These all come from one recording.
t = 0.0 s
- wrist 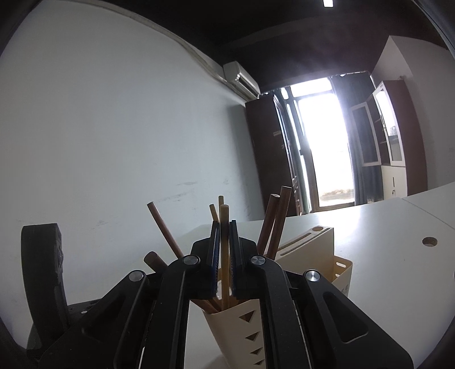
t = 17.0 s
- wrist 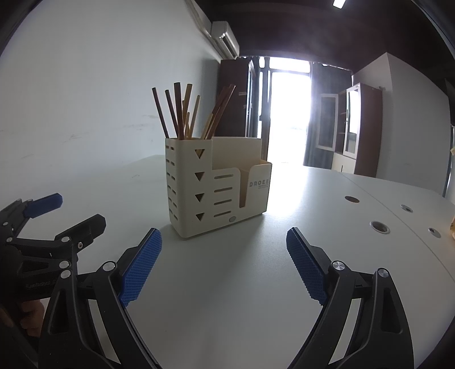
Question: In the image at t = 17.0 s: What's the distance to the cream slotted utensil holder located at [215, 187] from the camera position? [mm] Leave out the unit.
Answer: 281

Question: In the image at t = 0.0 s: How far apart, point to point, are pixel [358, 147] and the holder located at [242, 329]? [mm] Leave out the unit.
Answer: 3308

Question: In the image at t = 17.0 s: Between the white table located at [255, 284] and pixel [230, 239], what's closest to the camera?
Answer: white table located at [255, 284]

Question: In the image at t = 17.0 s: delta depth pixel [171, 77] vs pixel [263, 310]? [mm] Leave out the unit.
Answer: 1034

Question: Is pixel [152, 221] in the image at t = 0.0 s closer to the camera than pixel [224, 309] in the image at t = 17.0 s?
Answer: no

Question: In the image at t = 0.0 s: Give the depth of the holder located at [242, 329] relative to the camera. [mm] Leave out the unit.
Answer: 125

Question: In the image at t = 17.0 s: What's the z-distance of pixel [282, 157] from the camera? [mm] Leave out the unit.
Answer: 3429

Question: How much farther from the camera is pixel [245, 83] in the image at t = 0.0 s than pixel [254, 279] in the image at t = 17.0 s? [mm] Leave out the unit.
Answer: 1919

